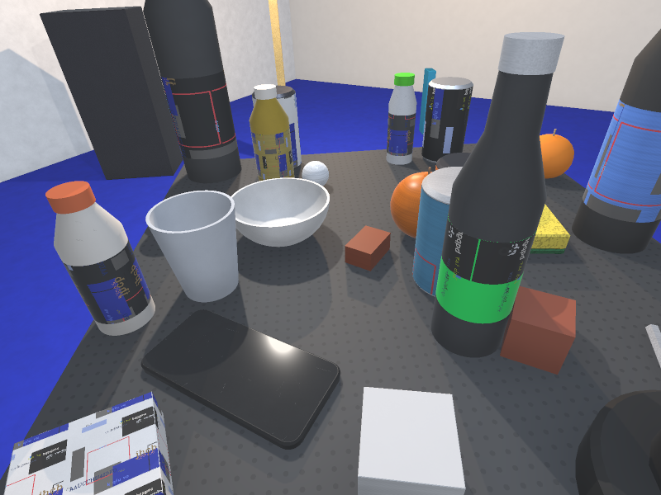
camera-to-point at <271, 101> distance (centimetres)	53
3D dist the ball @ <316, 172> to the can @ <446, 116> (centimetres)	22
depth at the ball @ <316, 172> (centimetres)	56
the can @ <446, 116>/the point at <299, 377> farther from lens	can @ <446, 116>
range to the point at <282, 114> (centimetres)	54
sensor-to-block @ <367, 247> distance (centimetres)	41
